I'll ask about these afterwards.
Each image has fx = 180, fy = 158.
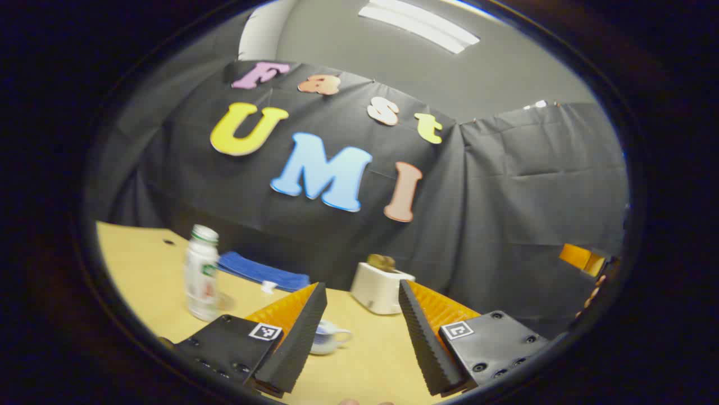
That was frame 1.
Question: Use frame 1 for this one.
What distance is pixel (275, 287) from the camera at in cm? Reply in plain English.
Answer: The scene depth at pixel (275, 287) is 49.9 cm.

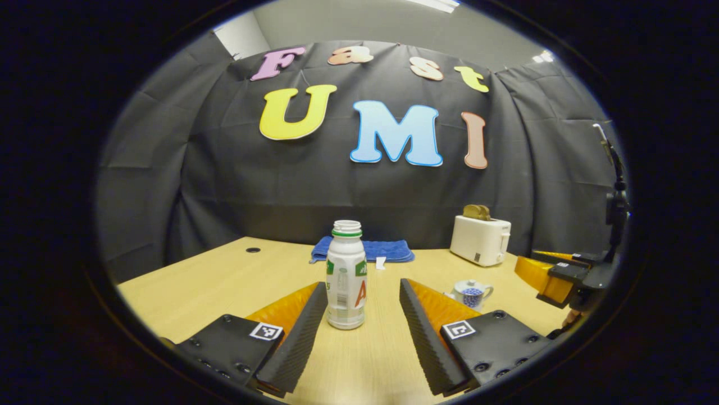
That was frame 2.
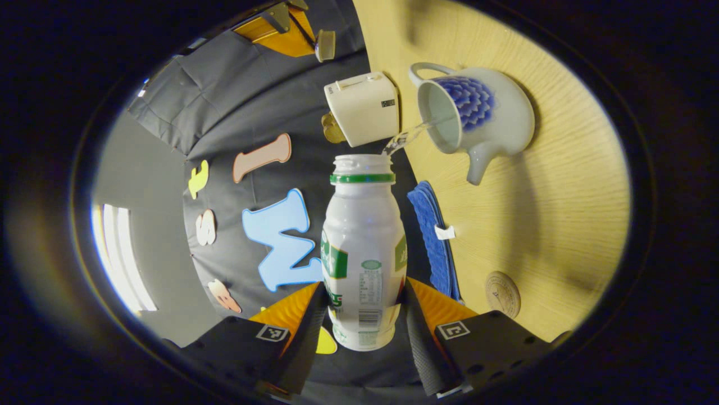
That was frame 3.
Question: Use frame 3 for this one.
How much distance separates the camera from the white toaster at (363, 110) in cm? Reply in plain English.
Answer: The camera is separated from the white toaster at (363, 110) by 36.1 cm.

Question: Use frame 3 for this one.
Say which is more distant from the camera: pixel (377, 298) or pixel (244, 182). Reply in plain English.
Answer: Between pixel (377, 298) and pixel (244, 182), the one lying at greater depth is pixel (244, 182).

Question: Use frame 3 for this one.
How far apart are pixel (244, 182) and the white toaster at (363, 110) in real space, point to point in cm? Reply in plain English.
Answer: distance from pixel (244, 182) to the white toaster at (363, 110) is roughly 54.9 cm

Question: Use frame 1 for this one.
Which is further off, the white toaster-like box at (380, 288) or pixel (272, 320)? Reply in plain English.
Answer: Given the white toaster-like box at (380, 288) and pixel (272, 320), the farther one from the lens is the white toaster-like box at (380, 288).

